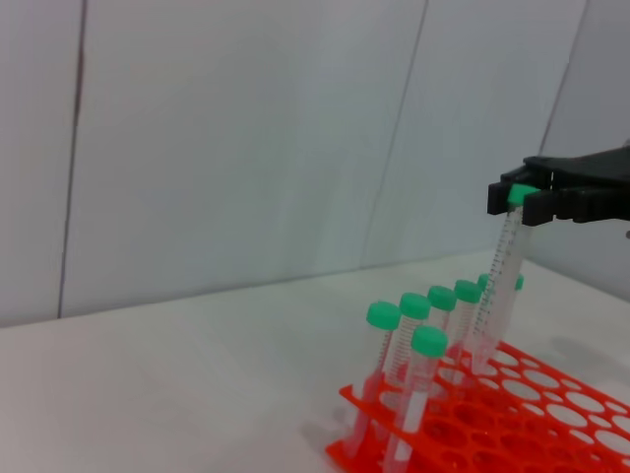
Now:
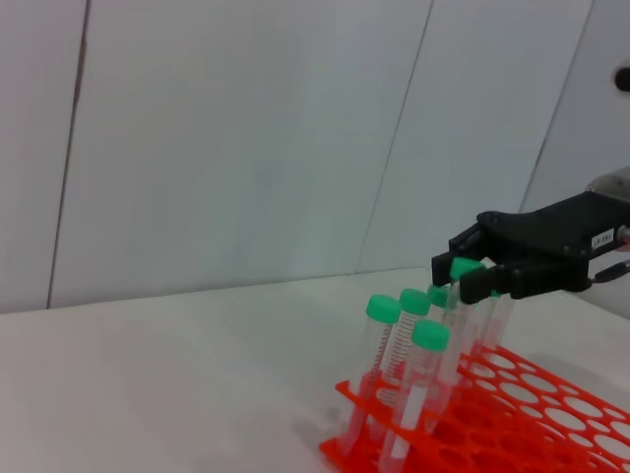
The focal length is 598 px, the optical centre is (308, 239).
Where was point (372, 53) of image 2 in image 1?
[370, 51]
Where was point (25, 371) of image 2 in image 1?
[37, 383]
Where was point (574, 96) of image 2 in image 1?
[577, 82]
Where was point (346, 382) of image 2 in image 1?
[350, 387]
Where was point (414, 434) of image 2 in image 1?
[416, 437]
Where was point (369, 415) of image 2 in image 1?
[372, 419]
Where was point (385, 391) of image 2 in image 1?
[388, 394]
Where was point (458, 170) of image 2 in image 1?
[460, 162]
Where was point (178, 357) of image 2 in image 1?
[186, 362]
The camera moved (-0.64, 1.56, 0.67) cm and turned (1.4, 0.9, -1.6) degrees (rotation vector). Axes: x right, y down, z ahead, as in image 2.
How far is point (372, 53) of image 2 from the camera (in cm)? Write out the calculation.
Same point in image 1: (370, 51)
Lens distortion: small
Without the rotation = (370, 51) rotated by (-1.4, -0.9, 1.6) degrees = (365, 69)
Parallax in y = 69 - 53 = 16 px
Pixels from centre = 69 - 239 = -170 px
Depth = (focal length * move down - pixels from centre * move ahead) / parallax = (598 * 1.56 - (-170) * 0.67) / 16 = (932.88 - (-113.9)) / 16 = 1046.78 / 16 = 65.4 cm
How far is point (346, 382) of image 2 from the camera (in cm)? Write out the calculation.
Same point in image 1: (350, 387)
Lens distortion: small
Without the rotation = (350, 387) rotated by (-1.4, -0.9, 1.6) degrees = (336, 403)
Parallax in y = 403 - 382 = 21 px
Pixels from centre = 403 - 239 = 164 px
Depth = (focal length * move down - pixels from centre * move ahead) / parallax = (598 * 1.56 - 164 * 0.67) / 21 = (932.88 - 109.88) / 21 = 823 / 21 = 39.2 cm
